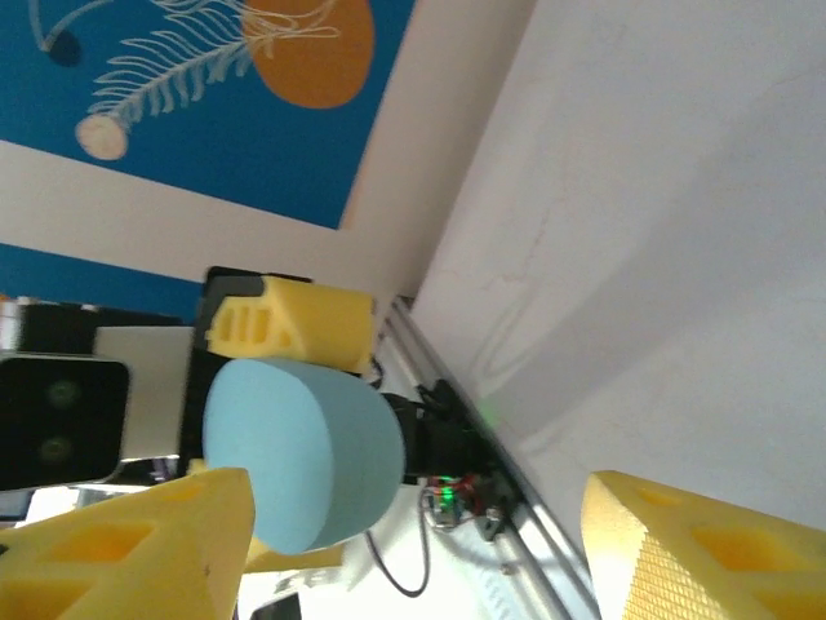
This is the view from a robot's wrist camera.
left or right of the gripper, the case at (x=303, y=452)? left
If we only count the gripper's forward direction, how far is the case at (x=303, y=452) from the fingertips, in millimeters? 10 millimeters
